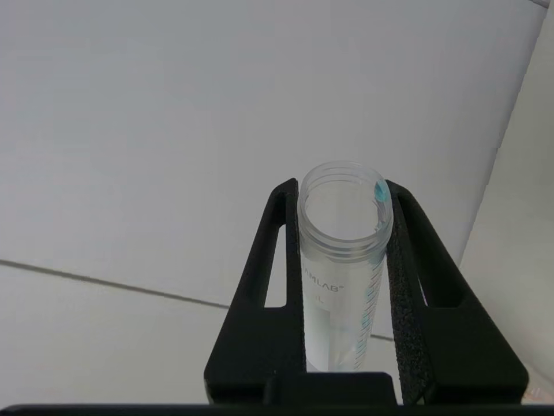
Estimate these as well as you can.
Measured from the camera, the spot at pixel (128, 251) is 14.4 in away.
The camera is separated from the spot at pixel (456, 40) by 14.3 in.
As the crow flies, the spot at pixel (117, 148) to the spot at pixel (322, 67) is 8.1 in.
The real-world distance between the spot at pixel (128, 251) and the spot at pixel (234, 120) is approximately 6.3 in.
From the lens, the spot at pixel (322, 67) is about 14.0 in away.
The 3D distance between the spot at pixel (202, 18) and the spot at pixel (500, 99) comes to 12.4 in.
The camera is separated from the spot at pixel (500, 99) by 15.0 in.
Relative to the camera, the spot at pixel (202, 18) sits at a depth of 13.2 in.
